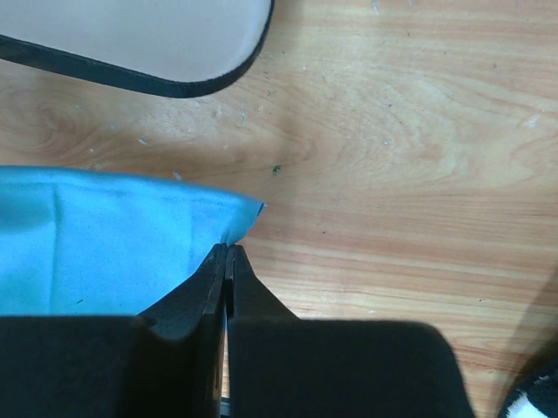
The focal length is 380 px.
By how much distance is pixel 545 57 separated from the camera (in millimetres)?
139

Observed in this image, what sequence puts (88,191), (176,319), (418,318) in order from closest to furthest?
1. (176,319)
2. (88,191)
3. (418,318)

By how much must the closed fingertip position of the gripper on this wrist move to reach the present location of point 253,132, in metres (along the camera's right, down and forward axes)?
(0.009, -0.050, 0.007)

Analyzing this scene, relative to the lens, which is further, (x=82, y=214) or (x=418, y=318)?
(x=418, y=318)

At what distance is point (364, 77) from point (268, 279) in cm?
10.3

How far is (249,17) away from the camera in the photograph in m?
0.135

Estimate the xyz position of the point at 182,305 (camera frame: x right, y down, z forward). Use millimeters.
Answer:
(-22, 22, 84)

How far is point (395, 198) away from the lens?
166 mm

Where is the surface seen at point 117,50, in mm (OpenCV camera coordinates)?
(-64, -62, 141)

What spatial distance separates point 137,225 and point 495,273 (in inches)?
6.35

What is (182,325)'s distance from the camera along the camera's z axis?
0.235 ft

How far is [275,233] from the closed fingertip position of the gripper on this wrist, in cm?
3.4

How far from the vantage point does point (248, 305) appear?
0.086 meters

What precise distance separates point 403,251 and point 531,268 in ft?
0.188

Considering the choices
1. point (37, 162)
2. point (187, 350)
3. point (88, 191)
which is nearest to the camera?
point (187, 350)

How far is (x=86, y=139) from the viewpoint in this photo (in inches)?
6.22

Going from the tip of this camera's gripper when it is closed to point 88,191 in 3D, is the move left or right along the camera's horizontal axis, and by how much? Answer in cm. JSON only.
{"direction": "left", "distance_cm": 5.4}

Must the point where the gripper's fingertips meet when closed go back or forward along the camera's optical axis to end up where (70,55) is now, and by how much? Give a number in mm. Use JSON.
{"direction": "back", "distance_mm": 55}

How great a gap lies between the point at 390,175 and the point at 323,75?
5.0cm

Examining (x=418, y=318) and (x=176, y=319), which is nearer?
(x=176, y=319)

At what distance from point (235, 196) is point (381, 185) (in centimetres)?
6.4

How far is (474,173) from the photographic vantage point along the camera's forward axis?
0.524ft

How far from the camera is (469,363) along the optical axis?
0.682ft

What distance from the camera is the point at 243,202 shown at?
14.1 centimetres

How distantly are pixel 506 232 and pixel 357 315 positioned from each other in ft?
0.256

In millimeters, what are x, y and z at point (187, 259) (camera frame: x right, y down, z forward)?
(-38, 20, 150)

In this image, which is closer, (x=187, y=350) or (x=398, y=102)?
(x=187, y=350)
